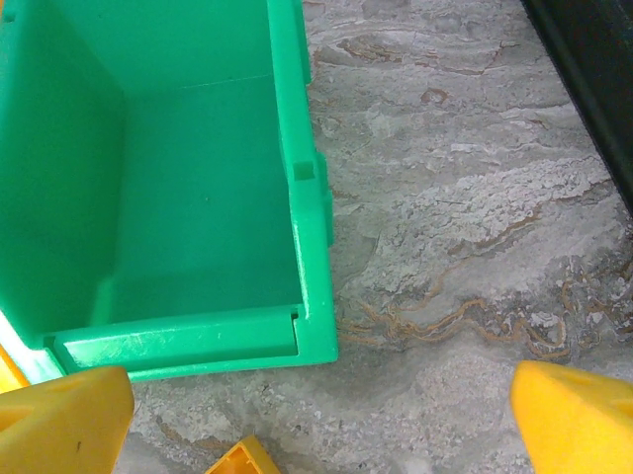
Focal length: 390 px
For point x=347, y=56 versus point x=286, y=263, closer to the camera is point x=286, y=263.
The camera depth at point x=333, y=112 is 22.3 cm.
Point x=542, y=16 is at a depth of 22.5 cm.
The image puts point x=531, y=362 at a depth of 8.7 cm.
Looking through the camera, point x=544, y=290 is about 18.0 cm away.
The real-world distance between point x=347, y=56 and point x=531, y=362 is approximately 20.6 cm.
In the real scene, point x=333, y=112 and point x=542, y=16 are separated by 13.6 cm, point to point.
